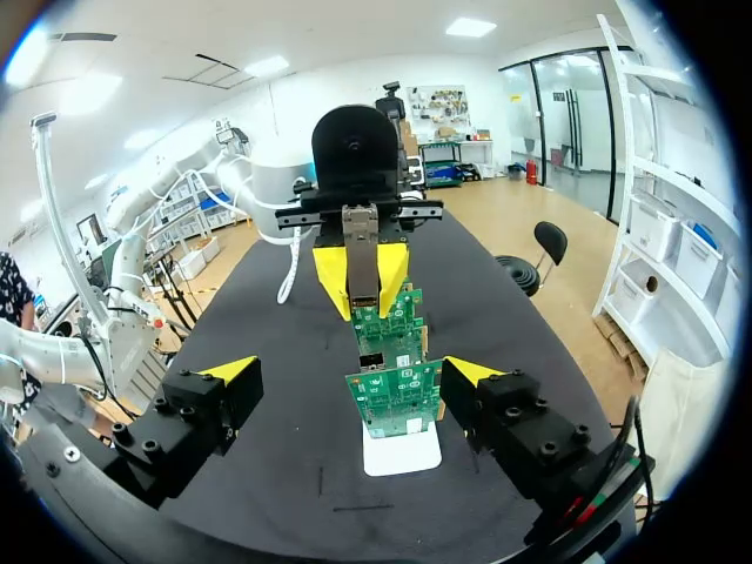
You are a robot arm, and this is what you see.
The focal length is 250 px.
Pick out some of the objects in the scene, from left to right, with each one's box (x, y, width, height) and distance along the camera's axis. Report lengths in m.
white storage bin: [180, 250, 26, 30]; 2.711 m
white storage bin: [201, 237, 19, 26]; 3.084 m
cardboard box: [403, 135, 16, 21]; 3.070 m
tool pegboard: [407, 86, 63, 46]; 3.346 m
black chair: [495, 221, 73, 76]; 0.851 m
red fire extinguisher: [526, 160, 11, 24]; 3.138 m

